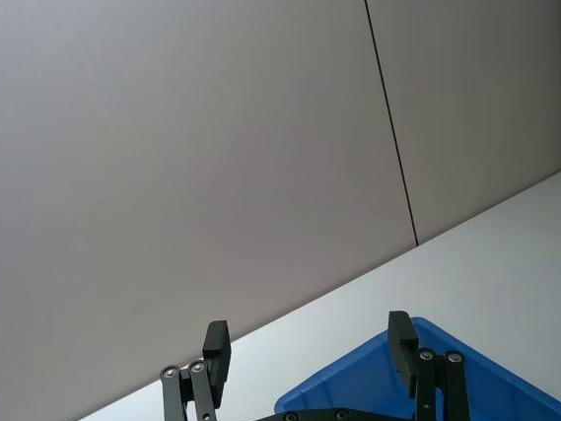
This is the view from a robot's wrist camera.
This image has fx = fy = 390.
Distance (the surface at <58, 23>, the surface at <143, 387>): 482 mm
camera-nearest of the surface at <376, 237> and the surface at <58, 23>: the surface at <58, 23>
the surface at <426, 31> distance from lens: 608 mm
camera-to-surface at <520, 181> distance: 754 mm
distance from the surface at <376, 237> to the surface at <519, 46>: 437 mm
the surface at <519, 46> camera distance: 681 mm
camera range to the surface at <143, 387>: 555 mm
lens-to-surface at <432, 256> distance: 635 mm
